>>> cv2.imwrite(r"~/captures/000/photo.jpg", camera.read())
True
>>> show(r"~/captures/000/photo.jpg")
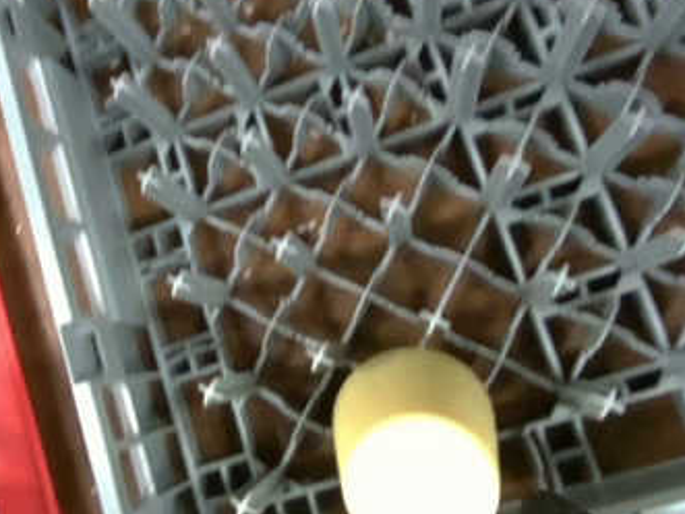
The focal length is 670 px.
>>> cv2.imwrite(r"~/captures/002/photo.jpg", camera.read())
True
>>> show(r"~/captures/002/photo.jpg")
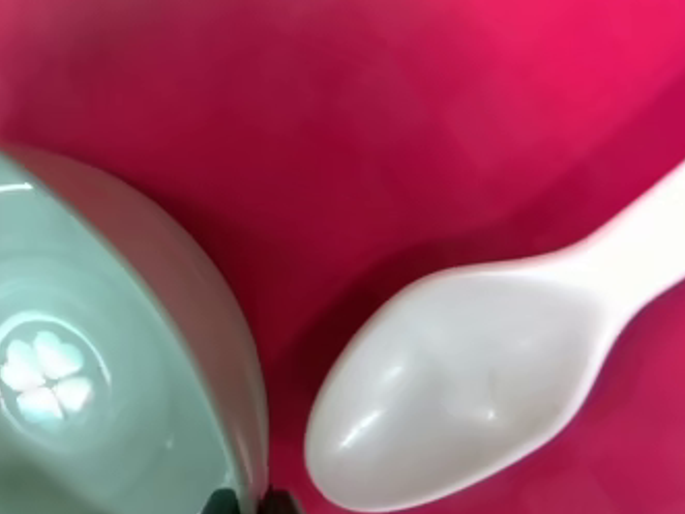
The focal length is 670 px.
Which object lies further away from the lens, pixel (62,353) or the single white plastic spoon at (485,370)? Pixel (62,353).
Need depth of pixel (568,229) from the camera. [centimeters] 11.0 cm.
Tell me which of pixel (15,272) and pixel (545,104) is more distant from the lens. Pixel (15,272).
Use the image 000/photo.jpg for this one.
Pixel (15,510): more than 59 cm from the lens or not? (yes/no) No.
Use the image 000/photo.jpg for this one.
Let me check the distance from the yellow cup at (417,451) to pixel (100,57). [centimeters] 31.5 cm.
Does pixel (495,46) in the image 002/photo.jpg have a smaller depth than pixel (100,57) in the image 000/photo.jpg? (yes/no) Yes.
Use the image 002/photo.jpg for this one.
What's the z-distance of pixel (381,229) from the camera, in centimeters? 11.7 cm.
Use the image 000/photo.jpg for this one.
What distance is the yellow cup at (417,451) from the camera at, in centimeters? 24.4 cm.
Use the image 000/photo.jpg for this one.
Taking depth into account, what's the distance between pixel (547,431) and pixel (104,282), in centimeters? 24.2 cm.
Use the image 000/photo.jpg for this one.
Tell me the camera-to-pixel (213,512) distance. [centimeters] 36.9 cm.
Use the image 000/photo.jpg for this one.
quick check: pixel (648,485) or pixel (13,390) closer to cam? Pixel (648,485).
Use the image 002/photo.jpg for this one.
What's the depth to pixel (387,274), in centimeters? 11.9 cm.
